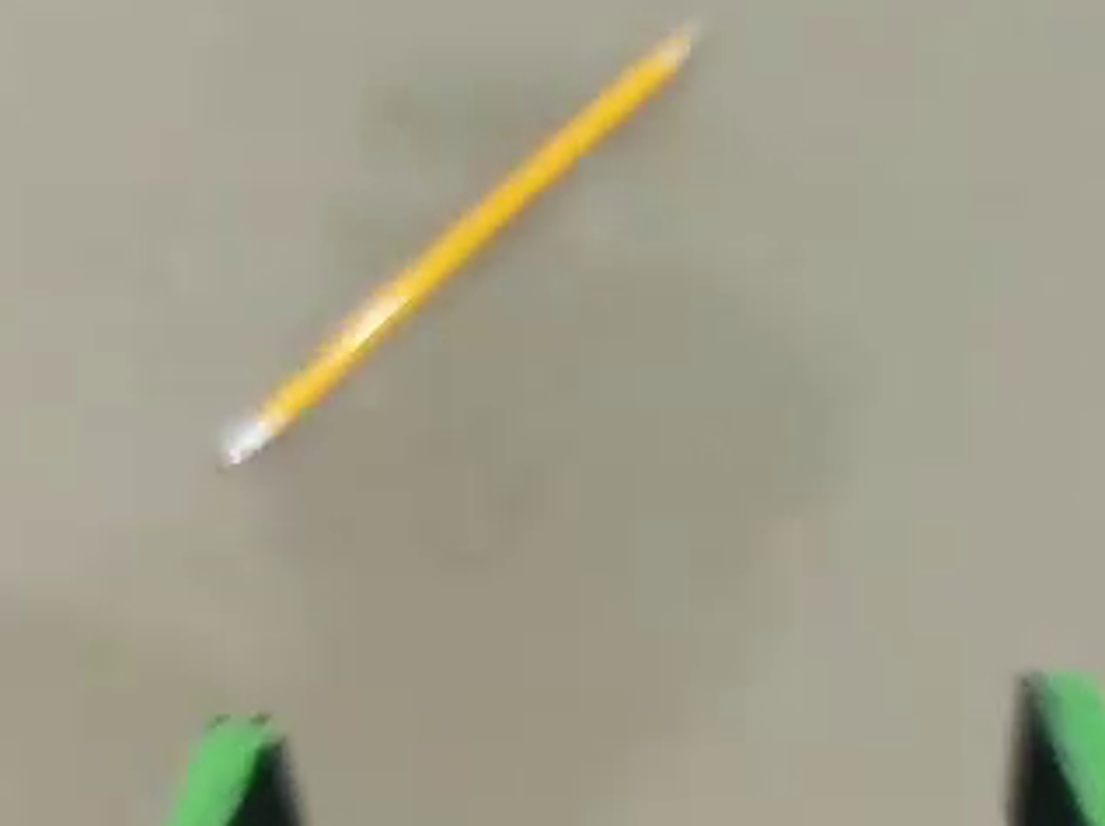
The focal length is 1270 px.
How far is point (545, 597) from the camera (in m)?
0.365
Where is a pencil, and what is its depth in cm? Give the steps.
Location: (465, 245)
Edges: (225, 458), (695, 32)
Apparent size = sqrt((695 - 225)**2 + (458 - 32)**2) = 634 px
Actual size ~ 17.8 cm
Depth = focal length * actual size / apparent size = 1270 * 17.8 / 634 = 35.7 cm
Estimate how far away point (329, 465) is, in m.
0.346
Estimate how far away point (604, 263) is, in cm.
35.1
